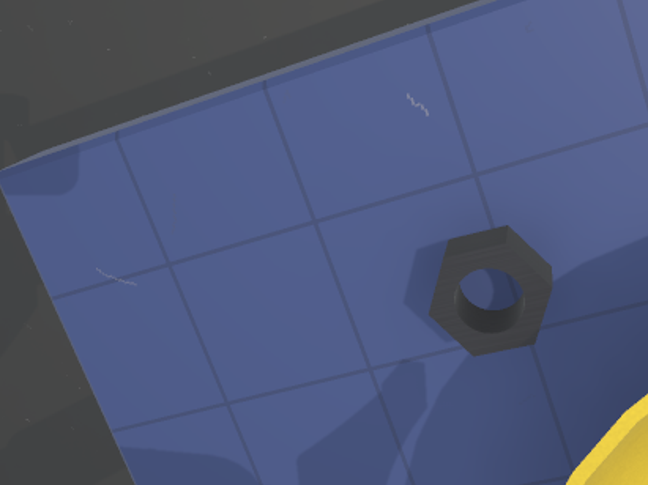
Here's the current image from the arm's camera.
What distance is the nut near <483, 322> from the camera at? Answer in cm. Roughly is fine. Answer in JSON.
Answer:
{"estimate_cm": 22}
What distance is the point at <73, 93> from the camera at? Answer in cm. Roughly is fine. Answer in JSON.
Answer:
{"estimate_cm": 118}
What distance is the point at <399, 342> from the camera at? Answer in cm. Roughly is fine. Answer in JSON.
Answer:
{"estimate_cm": 23}
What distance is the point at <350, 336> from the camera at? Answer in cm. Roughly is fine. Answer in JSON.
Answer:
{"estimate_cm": 24}
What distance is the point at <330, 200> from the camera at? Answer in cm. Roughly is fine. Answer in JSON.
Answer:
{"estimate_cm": 22}
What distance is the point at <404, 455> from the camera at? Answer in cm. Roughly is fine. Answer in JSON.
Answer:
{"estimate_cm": 24}
